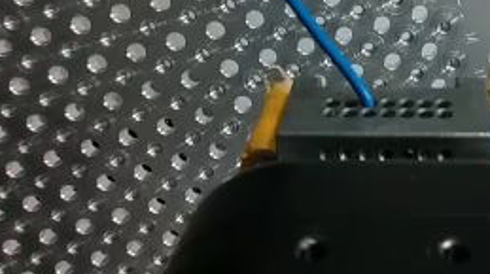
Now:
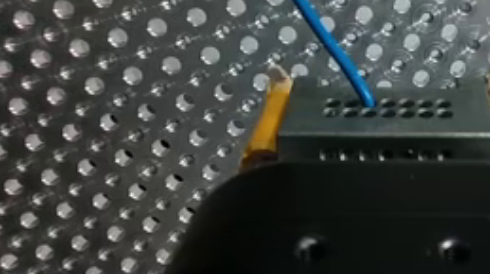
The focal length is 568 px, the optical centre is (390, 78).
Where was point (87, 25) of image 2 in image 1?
[49, 12]
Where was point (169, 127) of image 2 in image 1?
[135, 116]
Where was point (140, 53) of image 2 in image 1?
[104, 40]
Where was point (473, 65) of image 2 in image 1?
[445, 47]
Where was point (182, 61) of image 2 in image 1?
[147, 48]
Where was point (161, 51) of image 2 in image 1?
[125, 38]
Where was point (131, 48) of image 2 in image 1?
[94, 35]
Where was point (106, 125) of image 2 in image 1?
[72, 115]
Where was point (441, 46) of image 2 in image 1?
[412, 28]
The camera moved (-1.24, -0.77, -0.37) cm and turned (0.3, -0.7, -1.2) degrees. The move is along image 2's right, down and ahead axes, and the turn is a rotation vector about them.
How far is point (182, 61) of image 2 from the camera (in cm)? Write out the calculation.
In image 1: (147, 48)
Lens distortion: small
With the camera's turn undone = (147, 48) rotated by (-0.3, 0.7, 1.2) degrees = (156, 46)
Disparity in x = 156 - 182 = -26 px
Pixels from centre = 156 - 390 = -234 px
Depth = (focal length * move right - pixels from centre * move ahead) / disparity = (568 * (-1.24) - (-234) * (-0.37)) / (-26) = (-704.32 - 86.58) / (-26) = -790.9 / (-26) = 30.4 cm
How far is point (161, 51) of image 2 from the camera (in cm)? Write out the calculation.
In image 1: (125, 38)
Lens distortion: small
With the camera's turn undone = (125, 38) rotated by (-0.3, 0.7, 1.2) degrees = (134, 36)
Disparity in x = 134 - 161 = -27 px
Pixels from centre = 134 - 390 = -256 px
Depth = (focal length * move right - pixels from centre * move ahead) / disparity = (568 * (-1.24) - (-256) * (-0.37)) / (-27) = (-704.32 - 94.72) / (-27) = -799.04 / (-27) = 29.6 cm
